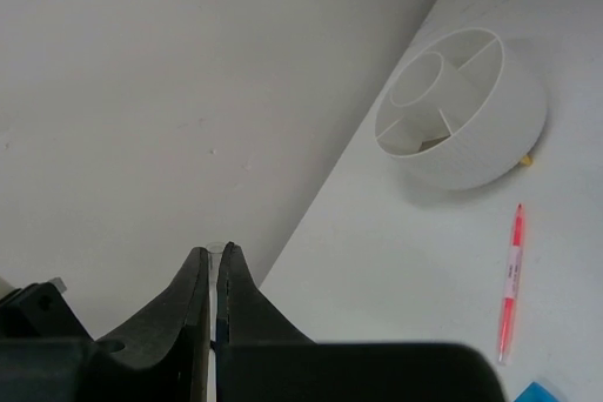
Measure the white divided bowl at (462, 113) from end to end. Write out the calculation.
Real size ≈ 14.0 cm
Endpoints: (410, 62), (513, 165)
Size in the image = √((513 − 410)² + (165 − 62)²) = 146 px
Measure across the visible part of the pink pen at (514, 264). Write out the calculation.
Real size ≈ 14.2 cm
Endpoints: (502, 364), (521, 207)
Size in the image = √((521 − 502)² + (364 − 207)²) = 158 px
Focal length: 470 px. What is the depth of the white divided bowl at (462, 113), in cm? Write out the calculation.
Depth = focal length × real size ÷ size in the image = 470 × 14.0 ÷ 146 = 45.1 cm
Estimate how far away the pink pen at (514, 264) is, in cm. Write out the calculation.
Depth = focal length × real size ÷ size in the image = 470 × 14.2 ÷ 158 = 42.2 cm
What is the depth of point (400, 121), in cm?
48.5
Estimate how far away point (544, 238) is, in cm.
38.9
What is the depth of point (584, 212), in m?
0.37
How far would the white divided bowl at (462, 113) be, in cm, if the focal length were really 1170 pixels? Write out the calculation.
Depth = focal length × real size ÷ size in the image = 1170 × 14.0 ÷ 146 = 112.2 cm
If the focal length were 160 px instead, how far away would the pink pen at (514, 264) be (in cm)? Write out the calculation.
Depth = focal length × real size ÷ size in the image = 160 × 14.2 ÷ 158 = 14.4 cm
